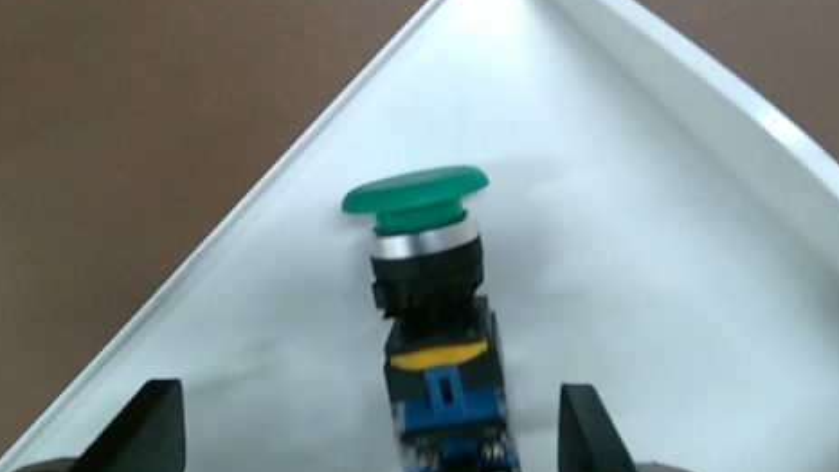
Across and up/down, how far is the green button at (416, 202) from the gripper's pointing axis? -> Right by 0.9 cm; up by 4.5 cm
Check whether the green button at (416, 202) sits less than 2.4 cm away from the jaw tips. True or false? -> False
